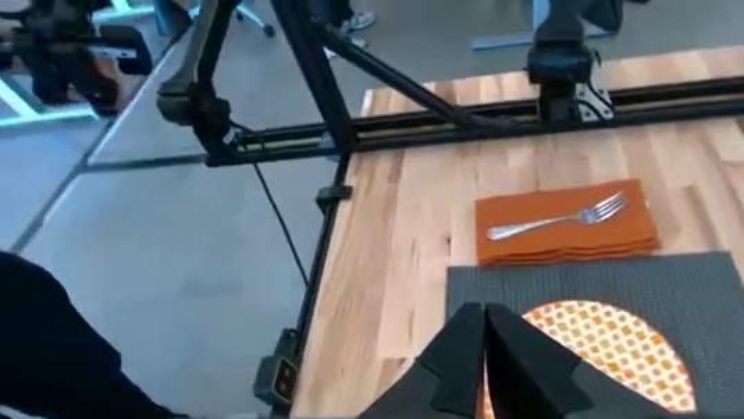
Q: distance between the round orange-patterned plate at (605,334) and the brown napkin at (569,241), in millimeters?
Somewhere around 139 mm.

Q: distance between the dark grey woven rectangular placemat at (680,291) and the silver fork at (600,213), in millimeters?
Somewhere around 143 mm.

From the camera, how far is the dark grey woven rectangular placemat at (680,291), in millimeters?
543 mm from the camera.

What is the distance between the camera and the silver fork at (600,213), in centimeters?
The camera is 61 cm from the silver fork at (600,213).

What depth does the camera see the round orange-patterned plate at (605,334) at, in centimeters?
Roughly 51 cm.

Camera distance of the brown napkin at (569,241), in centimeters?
60 cm, roughly.

